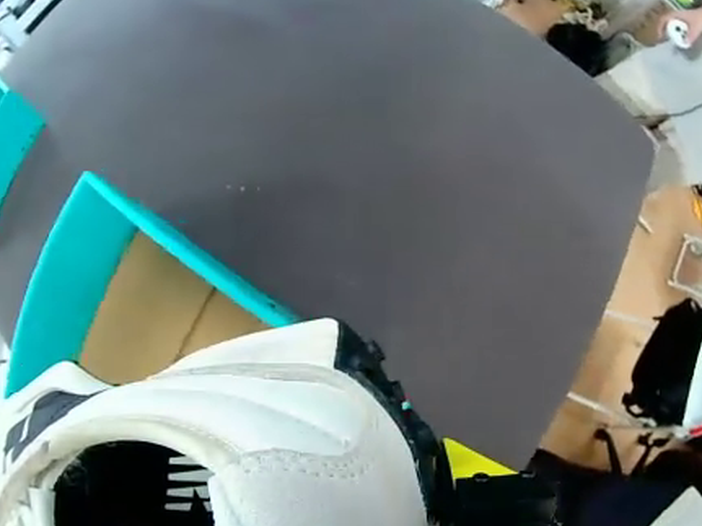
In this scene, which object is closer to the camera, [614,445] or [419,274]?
[419,274]

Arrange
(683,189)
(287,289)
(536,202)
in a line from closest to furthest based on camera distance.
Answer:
(287,289) → (536,202) → (683,189)

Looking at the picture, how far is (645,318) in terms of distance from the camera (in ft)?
3.826

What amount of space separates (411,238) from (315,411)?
1.128 feet

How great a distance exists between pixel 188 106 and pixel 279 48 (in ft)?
0.520

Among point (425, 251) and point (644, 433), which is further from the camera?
point (644, 433)

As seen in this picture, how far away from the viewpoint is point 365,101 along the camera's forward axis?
433mm

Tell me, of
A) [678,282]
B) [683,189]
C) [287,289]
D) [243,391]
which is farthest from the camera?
[683,189]

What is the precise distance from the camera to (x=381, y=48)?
454mm

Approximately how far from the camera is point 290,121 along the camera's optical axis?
0.424 m

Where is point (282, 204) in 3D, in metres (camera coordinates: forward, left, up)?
(0.403, 0.082, 0.070)

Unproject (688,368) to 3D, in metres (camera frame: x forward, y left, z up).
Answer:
(0.532, -0.857, -0.244)

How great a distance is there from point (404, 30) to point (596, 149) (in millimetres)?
370

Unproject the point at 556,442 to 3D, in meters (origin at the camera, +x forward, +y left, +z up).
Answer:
(1.045, -0.795, -0.699)

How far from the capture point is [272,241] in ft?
1.293

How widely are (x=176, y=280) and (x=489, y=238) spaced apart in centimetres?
38.5

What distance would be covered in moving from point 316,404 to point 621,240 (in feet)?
1.800

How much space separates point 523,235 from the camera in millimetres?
407

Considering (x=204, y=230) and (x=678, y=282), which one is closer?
(x=204, y=230)

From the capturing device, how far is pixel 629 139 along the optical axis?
45.4cm

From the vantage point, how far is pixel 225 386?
75 millimetres

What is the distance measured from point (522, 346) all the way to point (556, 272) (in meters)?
0.113

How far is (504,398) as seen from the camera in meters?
0.369
